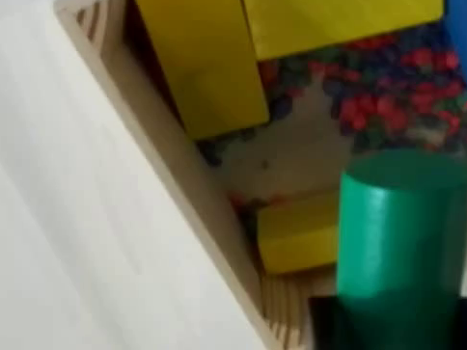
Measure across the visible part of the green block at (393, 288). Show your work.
Real size ≈ 2.7 cm
Edge pixels: (336, 284), (460, 293)
Size in pixels = √((460 − 336)² + (293 − 284)²) = 124 px
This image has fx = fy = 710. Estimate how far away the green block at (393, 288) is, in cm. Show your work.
Distance = focal length × real size ÷ size in pixels = 710 × 2.7 ÷ 124 = 15.5 cm
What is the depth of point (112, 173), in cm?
27.2
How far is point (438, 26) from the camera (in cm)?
24.2
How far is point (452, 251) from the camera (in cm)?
15.0
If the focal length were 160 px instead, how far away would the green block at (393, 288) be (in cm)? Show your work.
Distance = focal length × real size ÷ size in pixels = 160 × 2.7 ÷ 124 = 3.5 cm
